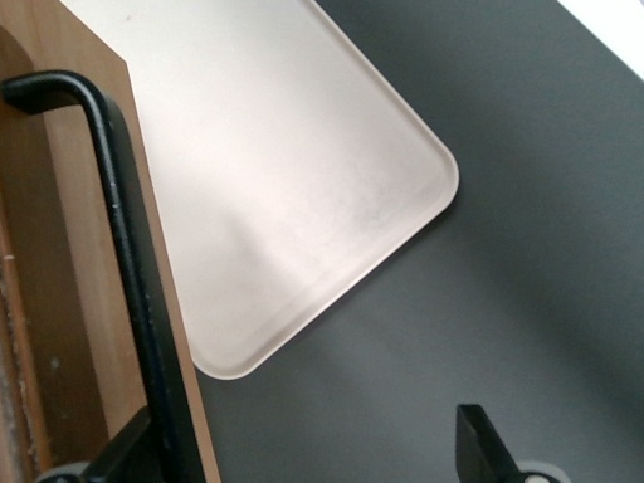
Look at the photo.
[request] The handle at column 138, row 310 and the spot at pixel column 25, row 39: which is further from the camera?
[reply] the spot at pixel column 25, row 39
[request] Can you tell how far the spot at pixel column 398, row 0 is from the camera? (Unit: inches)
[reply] 16.2 inches
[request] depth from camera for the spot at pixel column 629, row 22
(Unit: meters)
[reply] 0.395 meters
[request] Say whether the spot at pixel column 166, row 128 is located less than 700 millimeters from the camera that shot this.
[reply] yes
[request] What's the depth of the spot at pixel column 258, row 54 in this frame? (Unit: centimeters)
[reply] 41.9 centimeters
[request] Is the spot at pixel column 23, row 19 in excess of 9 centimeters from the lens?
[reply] yes
